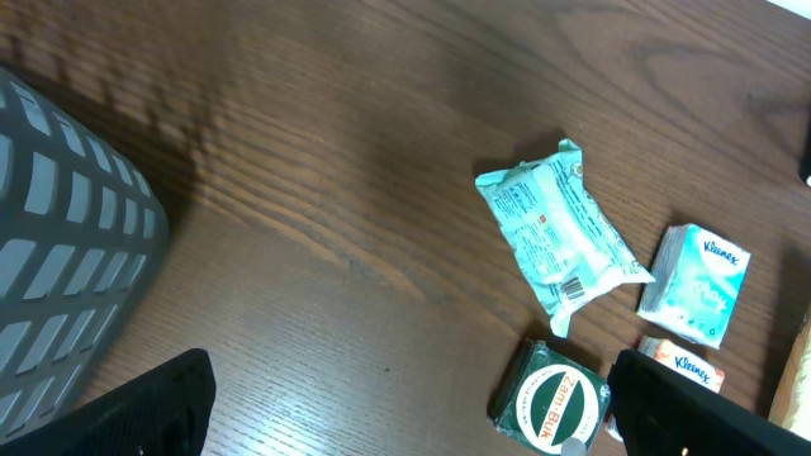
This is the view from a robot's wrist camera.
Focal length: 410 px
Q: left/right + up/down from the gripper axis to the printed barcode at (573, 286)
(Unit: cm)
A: You'd move 10.9 centimeters to the right and 8.2 centimeters down.
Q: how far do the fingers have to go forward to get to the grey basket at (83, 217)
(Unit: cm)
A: Close to 8.6 centimeters.
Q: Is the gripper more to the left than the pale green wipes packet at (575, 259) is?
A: yes
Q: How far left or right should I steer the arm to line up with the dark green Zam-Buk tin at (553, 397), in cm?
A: From here, 9.5 centimeters to the right.
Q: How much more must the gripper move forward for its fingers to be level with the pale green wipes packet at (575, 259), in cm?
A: Still 16.6 centimeters.
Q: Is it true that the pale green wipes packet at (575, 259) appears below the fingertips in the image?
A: No.
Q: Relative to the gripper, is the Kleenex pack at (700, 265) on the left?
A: no
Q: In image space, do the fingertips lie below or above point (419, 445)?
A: The fingertips appear above point (419, 445) in the picture.
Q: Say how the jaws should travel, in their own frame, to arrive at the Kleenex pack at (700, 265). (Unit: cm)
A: Using the gripper's own axes, the move from the fingertips to the Kleenex pack at (700, 265) is 20.4 centimeters to the right, 7.6 centimeters down and 17.5 centimeters forward.
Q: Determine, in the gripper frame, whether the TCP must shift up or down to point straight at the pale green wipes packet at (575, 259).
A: Shift down.
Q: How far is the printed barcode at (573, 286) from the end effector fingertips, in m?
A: The printed barcode at (573, 286) is 0.208 meters away.
